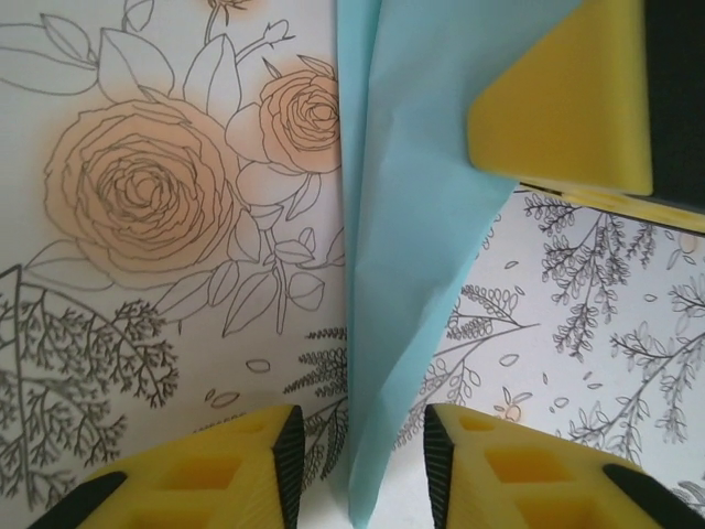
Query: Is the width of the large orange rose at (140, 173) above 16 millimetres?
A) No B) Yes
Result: B) Yes
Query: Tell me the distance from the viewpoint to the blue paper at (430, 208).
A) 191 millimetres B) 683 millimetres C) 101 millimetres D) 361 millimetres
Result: C) 101 millimetres
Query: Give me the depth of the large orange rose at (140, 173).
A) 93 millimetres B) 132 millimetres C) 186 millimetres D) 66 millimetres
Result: A) 93 millimetres
